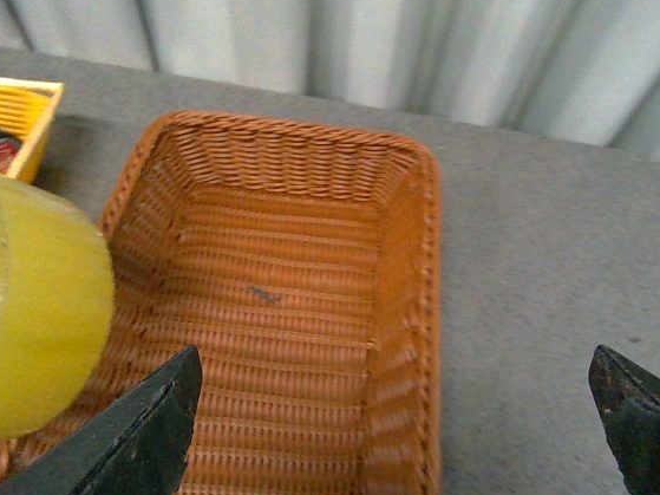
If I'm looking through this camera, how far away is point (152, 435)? About 0.079 meters from the camera.
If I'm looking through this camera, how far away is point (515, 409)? About 0.342 meters from the camera.
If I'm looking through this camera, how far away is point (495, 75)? About 0.474 meters from the camera.
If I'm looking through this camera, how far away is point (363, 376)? About 0.336 meters from the camera.
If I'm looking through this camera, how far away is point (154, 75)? About 0.535 meters from the camera.
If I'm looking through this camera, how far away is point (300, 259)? About 0.390 meters from the camera.
